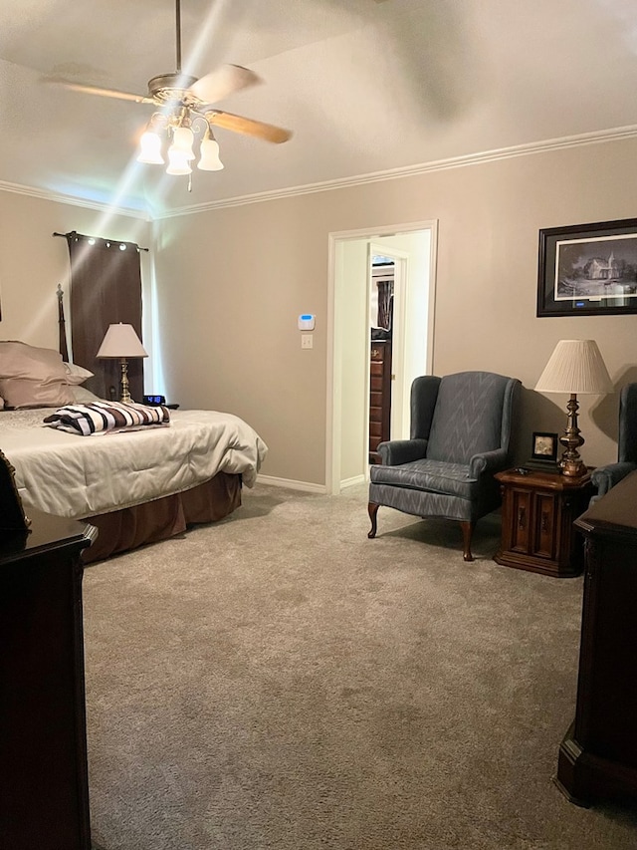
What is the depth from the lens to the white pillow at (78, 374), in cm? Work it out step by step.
Edges: (63, 363), (93, 376)
Physical size parallel to the image plane ≈ 26.7 cm
Apparent size = √((93 − 63)² + (376 − 363)²) = 33 px
Focal length ≈ 640 px
Distance from the camera = focal length × physical size / apparent size = 640 × 26.7 / 33 = 517.8 cm
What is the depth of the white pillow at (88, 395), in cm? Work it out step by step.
Edges: (73, 401), (102, 400)
Physical size parallel to the image plane ≈ 22.3 cm
Apparent size = √((102 − 73)² + (401 − 400)²) = 29 px
Distance from the camera = focal length × physical size / apparent size = 640 × 22.3 / 29 = 492.1 cm
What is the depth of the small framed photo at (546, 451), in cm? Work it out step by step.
Edges: (544, 432), (544, 464)
Physical size parallel to the image plane ≈ 19.0 cm
Apparent size = 464 − 432 = 32 px
Distance from the camera = focal length × physical size / apparent size = 640 × 19.0 / 32 = 380.0 cm
